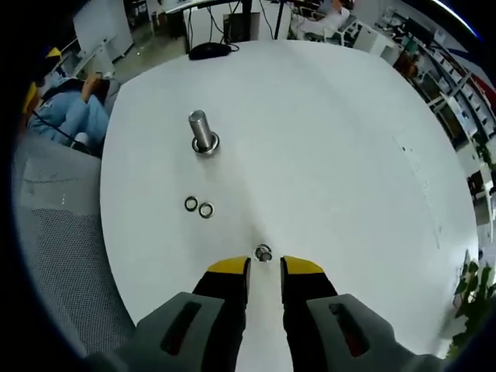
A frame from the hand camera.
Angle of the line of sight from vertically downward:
20 deg
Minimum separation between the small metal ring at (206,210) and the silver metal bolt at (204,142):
5.9 cm
